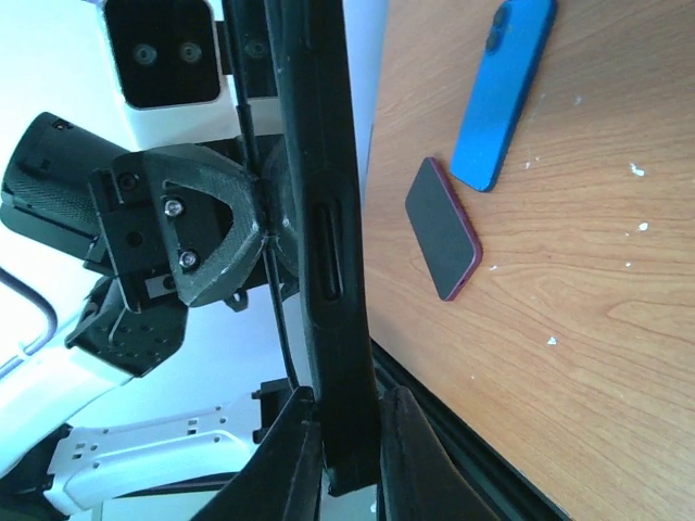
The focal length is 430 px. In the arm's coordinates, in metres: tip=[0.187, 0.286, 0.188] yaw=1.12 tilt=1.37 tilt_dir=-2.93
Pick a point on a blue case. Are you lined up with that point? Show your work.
Blue case: pixel (522, 22)
Where the gripper would land if lowered straight down: right of the image
Error right in the image ≈ -0.079 m
Error up in the image ≈ 0.281 m
Image right, in the arm's axes = (cos(yaw), sin(yaw)) = (cos(1.12), sin(1.12)) = (0.436, 0.900)
Image up, in the arm's axes = (-sin(yaw), cos(yaw)) = (-0.900, 0.436)
Move = error right * image right + error up * image up = -0.079 * (0.436, 0.900) + 0.281 * (-0.900, 0.436) = (-0.287, 0.051) m
Target = tip + move = (0.187, 0.286) + (-0.287, 0.051) = (-0.100, 0.337) m
Length of the move = sqrt((-0.287)^2 + 0.051^2) = 0.291 m
Lined up (within 0.02 m)? 0.291 >= 0.02, so no
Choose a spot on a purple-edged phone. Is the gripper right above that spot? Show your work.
Purple-edged phone: pixel (450, 244)
Where the gripper would land if lowered straight down: right of the image
Error right in the image ≈ -0.216 m
Error up in the image ≈ 0.155 m
Image right, in the arm's axes = (cos(yaw), sin(yaw)) = (cos(1.12), sin(1.12)) = (0.436, 0.900)
Image up, in the arm's axes = (-sin(yaw), cos(yaw)) = (-0.900, 0.436)
Move = error right * image right + error up * image up = -0.216 * (0.436, 0.900) + 0.155 * (-0.900, 0.436) = (-0.234, -0.127) m
Target = tip + move = (0.187, 0.286) + (-0.234, -0.127) = (-0.047, 0.159) m
Length of the move = sqrt((-0.234)^2 + (-0.127)^2) = 0.266 m
Lined up (within 0.02 m)? 0.266 >= 0.02, so no
